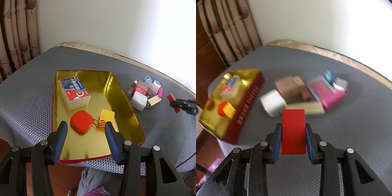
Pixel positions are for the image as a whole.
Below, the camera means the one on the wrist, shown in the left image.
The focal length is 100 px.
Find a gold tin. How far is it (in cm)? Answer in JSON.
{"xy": [126, 101], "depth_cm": 23.5}
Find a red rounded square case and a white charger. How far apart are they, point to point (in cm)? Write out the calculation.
Red rounded square case: at (81, 121), depth ≈ 21.3 cm
White charger: at (138, 100), depth ≈ 26.8 cm
Difference in the image plane ≈ 17.2 cm
Depth difference = 26.8 - 21.3 = 5.5 cm
Distance = √(difference in the image plane² + depth difference²) = √(17.2² + 5.5²) = 18.1 cm
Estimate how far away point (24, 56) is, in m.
0.63
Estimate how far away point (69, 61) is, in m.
0.42
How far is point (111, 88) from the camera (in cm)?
30.9
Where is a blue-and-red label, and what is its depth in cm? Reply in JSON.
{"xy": [74, 93], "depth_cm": 24.2}
